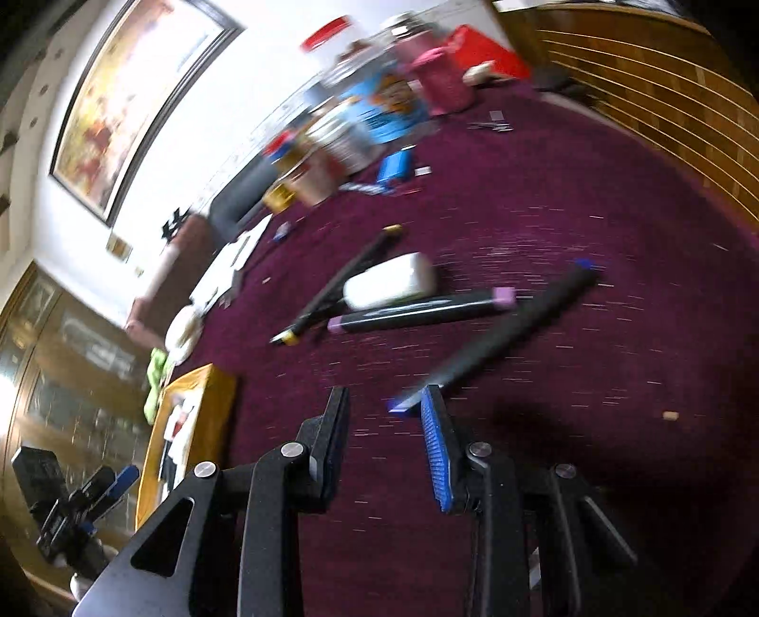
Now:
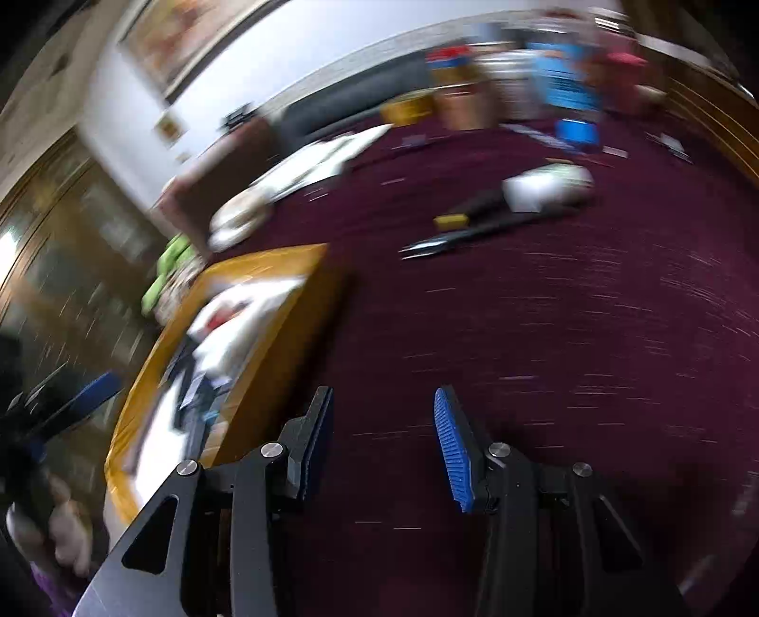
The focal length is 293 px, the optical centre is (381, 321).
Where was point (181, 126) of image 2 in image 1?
[127, 244]
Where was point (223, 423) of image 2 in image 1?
hidden
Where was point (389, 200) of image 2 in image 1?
[262, 301]
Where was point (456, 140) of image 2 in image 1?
[309, 219]
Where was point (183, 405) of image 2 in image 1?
hidden
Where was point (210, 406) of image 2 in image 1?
hidden
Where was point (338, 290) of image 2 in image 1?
[235, 390]
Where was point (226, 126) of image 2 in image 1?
[166, 234]
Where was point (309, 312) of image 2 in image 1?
[218, 412]
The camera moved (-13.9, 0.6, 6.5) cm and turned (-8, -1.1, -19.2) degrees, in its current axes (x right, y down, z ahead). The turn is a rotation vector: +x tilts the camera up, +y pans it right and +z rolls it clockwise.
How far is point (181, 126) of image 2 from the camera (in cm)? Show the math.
Match in image 1: (127, 244)
Lens distortion: too large to triangulate
Depth: about 156.9 cm
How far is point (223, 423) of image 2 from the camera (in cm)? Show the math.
Match in image 1: hidden, so can't triangulate
Depth: about 16.6 cm
